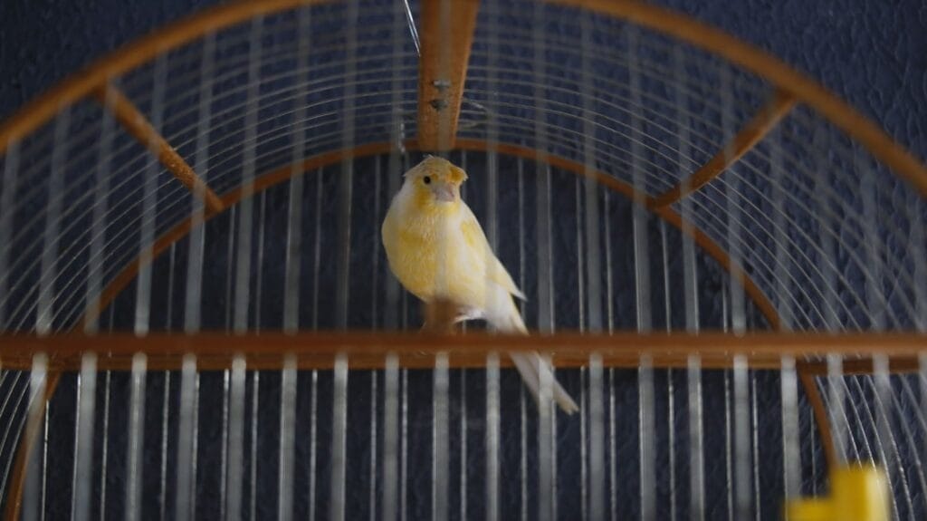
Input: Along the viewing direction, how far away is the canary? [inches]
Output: 21.8 inches
